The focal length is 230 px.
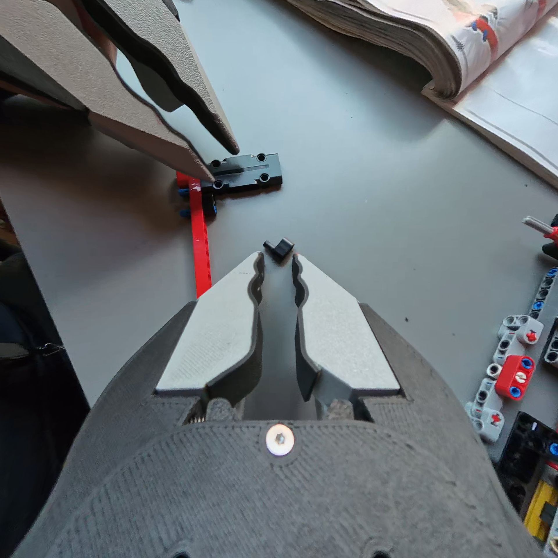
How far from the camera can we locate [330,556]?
0.119 feet

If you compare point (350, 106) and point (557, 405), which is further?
point (350, 106)

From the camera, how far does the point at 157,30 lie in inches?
4.61

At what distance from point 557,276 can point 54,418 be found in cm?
38.3

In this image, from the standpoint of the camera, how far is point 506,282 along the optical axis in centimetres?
14.9

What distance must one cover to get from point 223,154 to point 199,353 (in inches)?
6.11

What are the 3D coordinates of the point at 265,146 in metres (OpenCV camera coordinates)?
(-0.010, -0.100, 0.176)

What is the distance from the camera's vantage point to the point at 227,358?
0.072m

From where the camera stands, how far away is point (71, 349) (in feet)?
0.474

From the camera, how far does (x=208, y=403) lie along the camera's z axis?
6.3 centimetres

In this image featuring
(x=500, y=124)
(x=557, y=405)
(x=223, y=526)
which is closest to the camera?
(x=223, y=526)

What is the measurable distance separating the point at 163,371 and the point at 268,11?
0.978ft

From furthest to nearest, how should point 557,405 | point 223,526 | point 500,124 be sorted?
point 500,124
point 557,405
point 223,526

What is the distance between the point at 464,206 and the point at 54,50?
236mm

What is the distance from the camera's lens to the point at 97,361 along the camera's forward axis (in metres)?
0.143

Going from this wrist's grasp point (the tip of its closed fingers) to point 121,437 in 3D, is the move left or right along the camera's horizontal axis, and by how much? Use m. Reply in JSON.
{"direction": "left", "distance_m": 0.035}

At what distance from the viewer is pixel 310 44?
0.646ft

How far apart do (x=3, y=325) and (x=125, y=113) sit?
0.770 feet

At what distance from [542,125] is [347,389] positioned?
24.3cm

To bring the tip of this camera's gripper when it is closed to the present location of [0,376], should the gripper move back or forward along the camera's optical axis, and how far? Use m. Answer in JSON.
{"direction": "forward", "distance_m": 0.029}

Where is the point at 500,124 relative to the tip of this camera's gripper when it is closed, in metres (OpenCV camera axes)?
(0.161, -0.098, 0.017)

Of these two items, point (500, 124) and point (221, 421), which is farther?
point (500, 124)

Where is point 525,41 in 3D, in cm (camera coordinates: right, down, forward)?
(19.5, -18.7, 18.5)

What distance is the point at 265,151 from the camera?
0.175m

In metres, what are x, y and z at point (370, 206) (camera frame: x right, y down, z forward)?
(0.064, -0.050, 0.163)

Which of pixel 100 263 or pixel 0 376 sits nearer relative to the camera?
pixel 100 263

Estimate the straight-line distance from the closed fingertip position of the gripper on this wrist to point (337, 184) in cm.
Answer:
7.0
